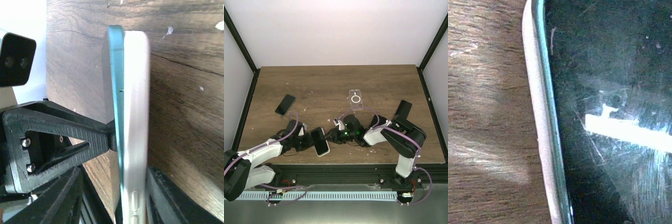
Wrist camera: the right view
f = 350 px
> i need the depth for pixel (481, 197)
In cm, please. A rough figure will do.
about 9 cm
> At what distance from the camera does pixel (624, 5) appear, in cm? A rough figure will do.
about 7 cm
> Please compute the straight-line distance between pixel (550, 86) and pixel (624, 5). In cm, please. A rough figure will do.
about 2 cm
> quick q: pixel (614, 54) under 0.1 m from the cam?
yes
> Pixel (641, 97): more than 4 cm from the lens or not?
yes
